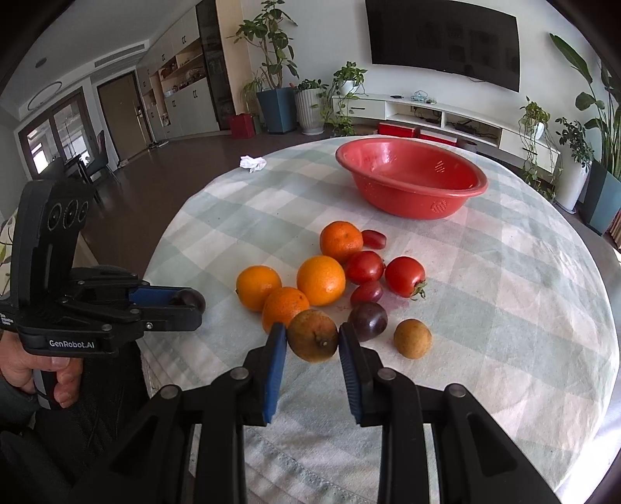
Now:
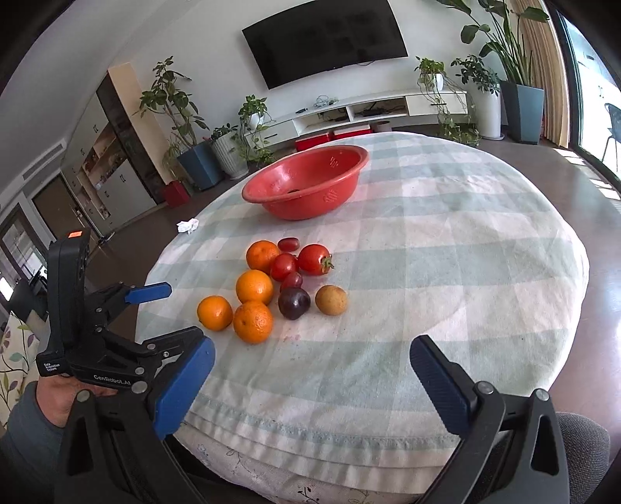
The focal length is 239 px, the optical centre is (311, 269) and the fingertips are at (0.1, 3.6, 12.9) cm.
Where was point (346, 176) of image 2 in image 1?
[463, 195]
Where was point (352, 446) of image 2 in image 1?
out of view
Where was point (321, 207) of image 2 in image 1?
[421, 213]
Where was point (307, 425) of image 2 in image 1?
[333, 479]
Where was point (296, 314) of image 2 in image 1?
[365, 336]
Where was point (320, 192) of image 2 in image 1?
[431, 197]
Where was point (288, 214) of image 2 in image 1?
[381, 202]
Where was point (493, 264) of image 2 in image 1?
[559, 364]
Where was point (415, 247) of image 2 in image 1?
[504, 310]
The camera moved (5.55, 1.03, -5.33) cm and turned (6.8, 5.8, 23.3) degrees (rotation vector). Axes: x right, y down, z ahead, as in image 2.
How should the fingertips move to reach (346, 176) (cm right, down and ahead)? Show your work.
Match in image 1: (463, 195)
Lens distortion: too large to triangulate
Depth by eye ~ 26.4 cm
Right of the camera ~ 4.1 cm
Down from the camera ~ -10.9 cm
Offset = (right, down, depth) - fingertips = (4.1, -10.9, 26.4) - (0.1, 3.6, 12.9) = (4.0, -14.5, 13.5) cm
Would closing now pinch that exact spot? no
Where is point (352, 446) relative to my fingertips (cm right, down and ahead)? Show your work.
Match in image 1: out of view, so can't triangulate
Depth by eye ~ 11.9 cm
Right of the camera ~ 2.6 cm
Down from the camera ~ 11.2 cm
Offset = (right, down, depth) - fingertips = (2.6, 11.2, 11.9) - (0.1, 3.6, 12.9) = (2.5, 7.6, -1.0) cm
Would closing now pinch that exact spot? no
